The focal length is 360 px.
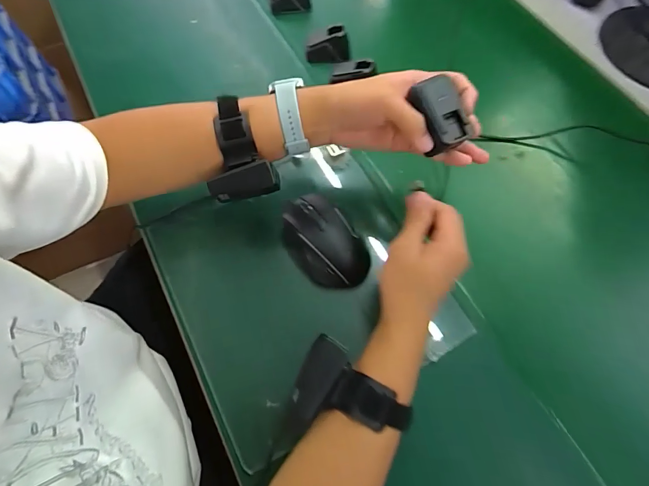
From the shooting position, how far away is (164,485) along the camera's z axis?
312 mm

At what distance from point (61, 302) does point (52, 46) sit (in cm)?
109.3

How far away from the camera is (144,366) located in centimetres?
41.8

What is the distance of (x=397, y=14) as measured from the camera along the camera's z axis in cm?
65.2

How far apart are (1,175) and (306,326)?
0.339 metres

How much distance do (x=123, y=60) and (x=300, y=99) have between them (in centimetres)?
37.9

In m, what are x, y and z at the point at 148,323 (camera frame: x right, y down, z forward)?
(-0.250, 0.115, 0.512)

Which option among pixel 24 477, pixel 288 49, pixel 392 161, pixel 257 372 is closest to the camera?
pixel 24 477

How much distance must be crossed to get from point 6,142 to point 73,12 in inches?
19.25

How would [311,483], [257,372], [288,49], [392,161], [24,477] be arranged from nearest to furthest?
[24,477] → [311,483] → [257,372] → [392,161] → [288,49]

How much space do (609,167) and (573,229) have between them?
0.294 ft

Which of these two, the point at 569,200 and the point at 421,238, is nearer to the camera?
the point at 421,238

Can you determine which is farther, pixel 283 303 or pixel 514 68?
pixel 514 68

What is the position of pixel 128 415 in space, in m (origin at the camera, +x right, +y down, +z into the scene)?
(-0.195, 0.171, 0.358)

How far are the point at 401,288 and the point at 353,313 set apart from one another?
14.6 cm

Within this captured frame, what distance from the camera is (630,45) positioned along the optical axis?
550 millimetres

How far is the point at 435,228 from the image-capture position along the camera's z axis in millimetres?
338

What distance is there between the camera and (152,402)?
15.28 inches

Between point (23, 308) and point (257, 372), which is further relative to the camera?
point (257, 372)

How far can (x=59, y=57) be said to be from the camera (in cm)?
105.0

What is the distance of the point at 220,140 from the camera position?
0.358 meters

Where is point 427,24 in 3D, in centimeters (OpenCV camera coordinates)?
(18.2, -38.6, 63.7)

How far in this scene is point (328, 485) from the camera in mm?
304
